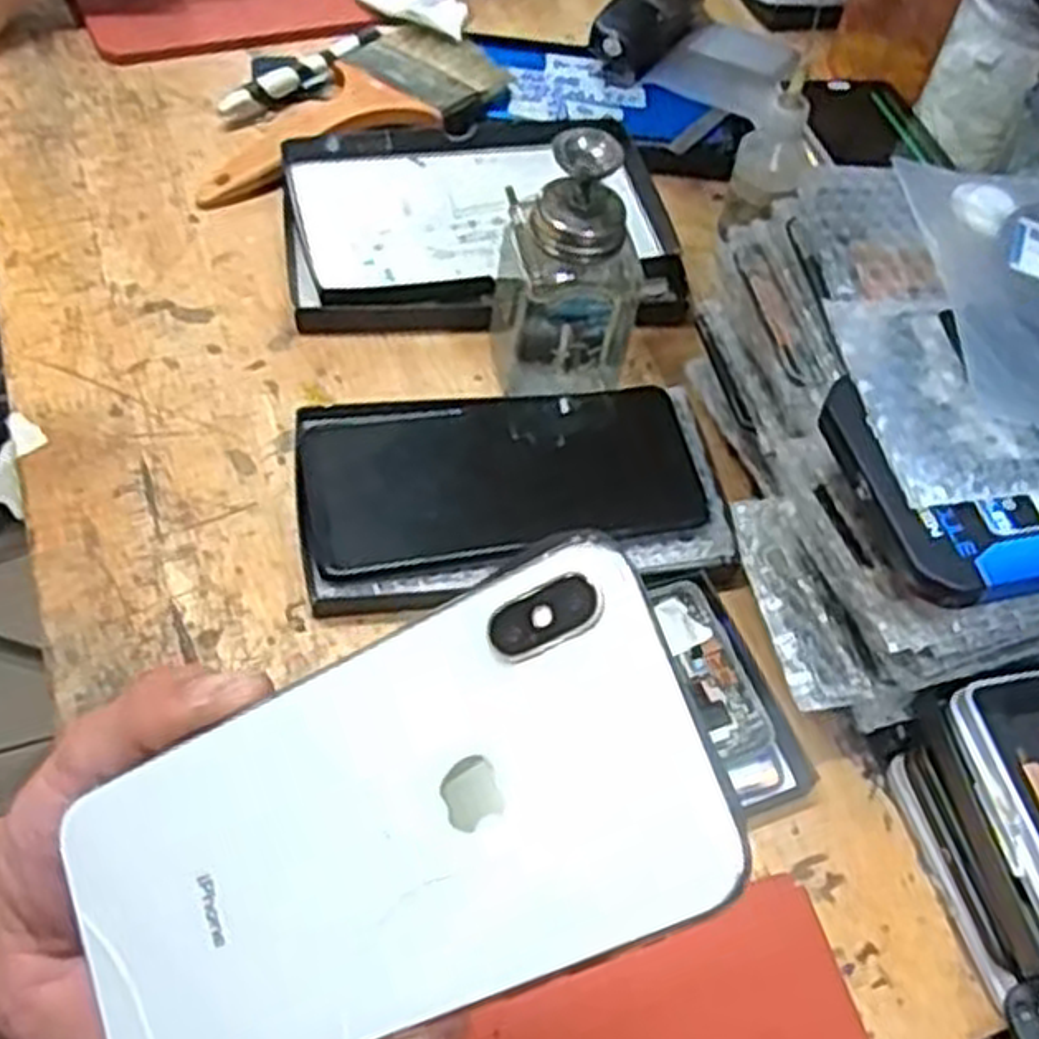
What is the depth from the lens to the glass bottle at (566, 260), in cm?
47.8
